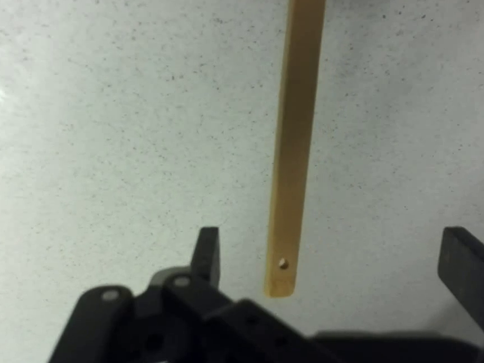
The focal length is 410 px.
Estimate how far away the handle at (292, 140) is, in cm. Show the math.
Physical size ≈ 1.4 cm
Edges: (275, 139), (310, 142)
Size in the image = √((310 - 275)² + (142 - 139)²) = 35 px
Distance from the camera = focal length × physical size / size in the image = 410 × 1.4 / 35 = 16.4 cm
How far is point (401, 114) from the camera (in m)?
0.339
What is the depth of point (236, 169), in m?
0.349
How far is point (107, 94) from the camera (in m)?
0.288
